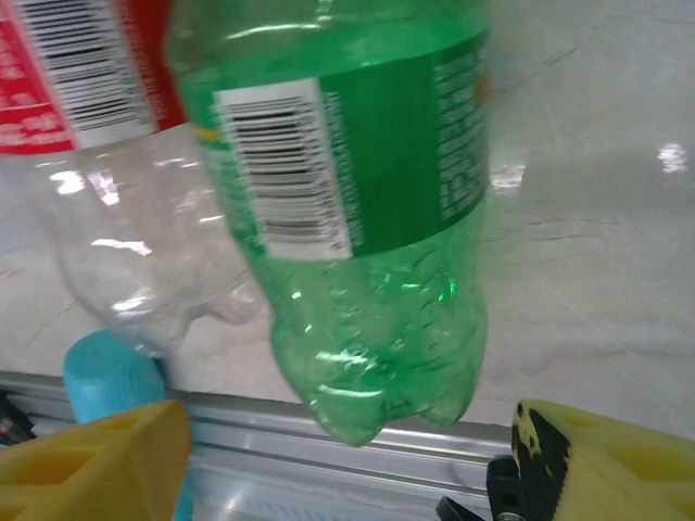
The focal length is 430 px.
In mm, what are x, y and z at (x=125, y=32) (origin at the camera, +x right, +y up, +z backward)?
(-41, 44, -80)

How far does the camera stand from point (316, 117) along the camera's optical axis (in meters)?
0.065

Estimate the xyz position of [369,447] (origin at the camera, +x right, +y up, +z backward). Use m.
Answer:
(0.014, -0.098, -0.223)

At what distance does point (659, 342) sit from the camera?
13.4 cm

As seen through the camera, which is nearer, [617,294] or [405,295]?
[405,295]

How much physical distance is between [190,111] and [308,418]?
187 mm

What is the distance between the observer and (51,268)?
22.8 centimetres

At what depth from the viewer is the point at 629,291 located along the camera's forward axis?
127mm

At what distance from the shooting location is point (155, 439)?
7.9 centimetres

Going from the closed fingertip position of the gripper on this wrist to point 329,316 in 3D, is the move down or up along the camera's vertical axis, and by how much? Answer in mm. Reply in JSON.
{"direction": "up", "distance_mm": 23}

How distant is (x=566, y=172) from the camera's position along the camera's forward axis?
11.4cm

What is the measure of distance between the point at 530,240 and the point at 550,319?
0.032 m

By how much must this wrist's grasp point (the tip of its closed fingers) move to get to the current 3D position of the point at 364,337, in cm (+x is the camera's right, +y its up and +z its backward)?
(0.3, 1.9, -0.1)

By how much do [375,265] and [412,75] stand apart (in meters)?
0.034

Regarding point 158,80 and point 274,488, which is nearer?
point 158,80

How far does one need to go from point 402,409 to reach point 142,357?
16.5 cm

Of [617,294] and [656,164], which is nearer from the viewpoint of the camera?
[656,164]

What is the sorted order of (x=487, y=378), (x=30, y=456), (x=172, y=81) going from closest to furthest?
(x=30, y=456)
(x=172, y=81)
(x=487, y=378)

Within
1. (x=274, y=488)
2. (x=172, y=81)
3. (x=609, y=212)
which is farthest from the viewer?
(x=274, y=488)

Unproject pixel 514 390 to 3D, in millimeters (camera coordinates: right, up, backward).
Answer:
(68, -50, -167)

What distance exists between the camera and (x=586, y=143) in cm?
10.8

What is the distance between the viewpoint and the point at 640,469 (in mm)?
69

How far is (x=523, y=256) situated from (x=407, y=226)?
70 millimetres

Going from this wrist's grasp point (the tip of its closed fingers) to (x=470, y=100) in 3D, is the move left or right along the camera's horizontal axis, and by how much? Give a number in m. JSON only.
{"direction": "right", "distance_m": 0.021}

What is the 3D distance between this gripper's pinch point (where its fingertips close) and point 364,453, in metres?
0.152

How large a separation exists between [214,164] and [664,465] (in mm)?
91

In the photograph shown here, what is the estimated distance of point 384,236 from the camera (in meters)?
0.078
